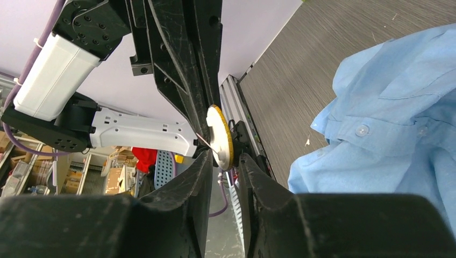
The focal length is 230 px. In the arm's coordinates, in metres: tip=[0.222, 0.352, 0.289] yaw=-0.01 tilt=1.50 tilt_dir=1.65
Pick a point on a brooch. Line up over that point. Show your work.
Brooch: pixel (219, 136)
Going straight down, the gripper lands at: (224, 156)
Error right in the image ≈ 0.011 m (as if seen from straight overhead; perspective puts the point's pixel left of the landing spot)
Error up in the image ≈ 0.005 m
Image right, in the arm's axes = (cos(yaw), sin(yaw)) = (cos(-0.01), sin(-0.01)) = (1.000, -0.010)
Image up, in the arm's axes = (-sin(yaw), cos(yaw)) = (0.010, 1.000)
Move = error right × image right + error up × image up = 0.011 × (1.000, -0.010) + 0.005 × (0.010, 1.000) = (0.011, 0.005) m
Target = tip + move = (0.222, 0.352) + (0.011, 0.005) = (0.233, 0.357) m
Distance to move = √(0.011² + 0.005²) = 0.012 m
Already lined up (within 0.02 m)? 0.012 < 0.02, so yes
